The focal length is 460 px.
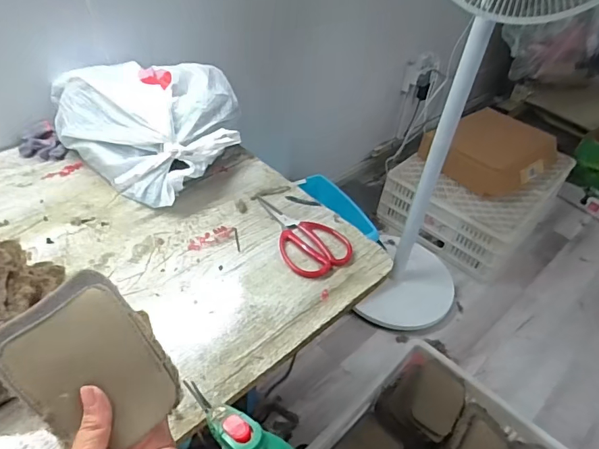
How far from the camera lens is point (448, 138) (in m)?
1.010

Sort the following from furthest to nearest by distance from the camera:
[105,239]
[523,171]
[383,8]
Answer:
[383,8], [523,171], [105,239]

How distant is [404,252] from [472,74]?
0.513 m

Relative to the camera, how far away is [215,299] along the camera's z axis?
586 mm

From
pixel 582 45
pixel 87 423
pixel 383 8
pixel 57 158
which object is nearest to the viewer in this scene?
pixel 87 423

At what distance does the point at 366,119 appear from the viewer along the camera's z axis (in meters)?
1.765

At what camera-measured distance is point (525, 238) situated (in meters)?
1.652

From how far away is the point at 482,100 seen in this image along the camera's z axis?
2453mm

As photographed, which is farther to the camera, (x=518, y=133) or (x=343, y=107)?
(x=343, y=107)

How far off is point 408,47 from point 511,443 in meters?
1.279

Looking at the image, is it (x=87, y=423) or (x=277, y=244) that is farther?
(x=277, y=244)

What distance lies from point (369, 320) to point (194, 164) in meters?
0.740

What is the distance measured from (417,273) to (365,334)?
0.783 ft

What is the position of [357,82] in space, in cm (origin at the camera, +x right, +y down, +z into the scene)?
(21.6, -52.8, 170.7)

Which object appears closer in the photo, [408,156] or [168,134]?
[168,134]

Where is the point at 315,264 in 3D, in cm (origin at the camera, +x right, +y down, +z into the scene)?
(2.2, 5.6, 63.9)

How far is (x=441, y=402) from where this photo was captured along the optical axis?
2.880 feet

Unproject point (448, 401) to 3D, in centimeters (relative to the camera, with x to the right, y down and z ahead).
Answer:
(28.9, 34.4, 87.6)

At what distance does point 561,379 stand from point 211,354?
1100 millimetres

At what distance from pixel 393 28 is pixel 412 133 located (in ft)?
1.197

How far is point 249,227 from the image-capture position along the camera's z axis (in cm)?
69.5

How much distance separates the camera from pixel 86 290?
350 millimetres

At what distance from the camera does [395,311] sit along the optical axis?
1310mm
